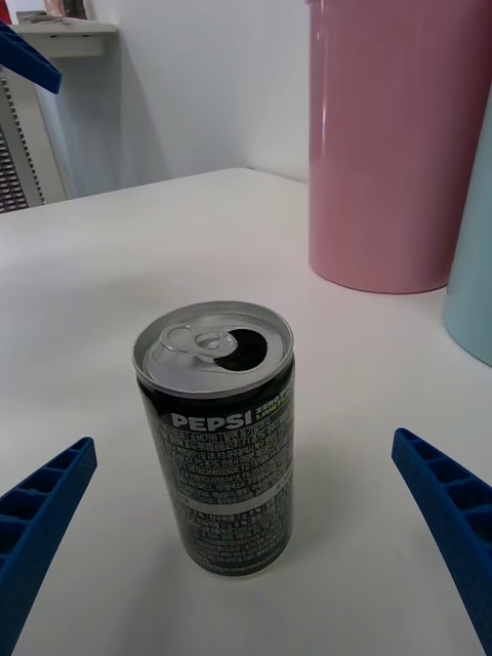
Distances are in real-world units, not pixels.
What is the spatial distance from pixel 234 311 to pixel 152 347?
34 mm

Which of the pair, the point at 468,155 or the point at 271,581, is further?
the point at 468,155

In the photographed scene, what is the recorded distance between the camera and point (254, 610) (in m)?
0.155

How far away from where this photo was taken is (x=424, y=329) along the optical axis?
309 millimetres

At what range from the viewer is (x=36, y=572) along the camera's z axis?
0.319 ft

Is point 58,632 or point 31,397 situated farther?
point 31,397

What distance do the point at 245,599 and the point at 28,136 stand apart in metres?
1.460

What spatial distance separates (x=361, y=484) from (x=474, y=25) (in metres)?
0.283

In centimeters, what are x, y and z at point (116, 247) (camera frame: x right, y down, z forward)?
(-15.4, -10.3, 49.5)

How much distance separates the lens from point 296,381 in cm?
26.7

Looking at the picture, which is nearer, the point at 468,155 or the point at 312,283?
the point at 468,155

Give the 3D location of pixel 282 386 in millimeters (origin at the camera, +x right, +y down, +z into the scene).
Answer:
(12, 17, 122)

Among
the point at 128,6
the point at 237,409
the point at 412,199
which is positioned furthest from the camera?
the point at 128,6

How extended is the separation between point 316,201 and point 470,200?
13.7 cm

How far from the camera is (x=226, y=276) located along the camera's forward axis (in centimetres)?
40.9

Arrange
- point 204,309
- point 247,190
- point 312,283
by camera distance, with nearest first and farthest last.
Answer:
point 204,309 → point 312,283 → point 247,190

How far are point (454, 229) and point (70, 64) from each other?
1915mm

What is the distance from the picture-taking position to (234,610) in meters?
0.156

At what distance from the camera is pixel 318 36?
11.54 inches

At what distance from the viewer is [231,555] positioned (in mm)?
154

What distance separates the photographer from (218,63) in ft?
2.655

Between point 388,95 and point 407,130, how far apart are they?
0.088 feet

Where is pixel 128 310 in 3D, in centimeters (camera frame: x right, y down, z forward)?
(-10.2, -1.9, 36.3)
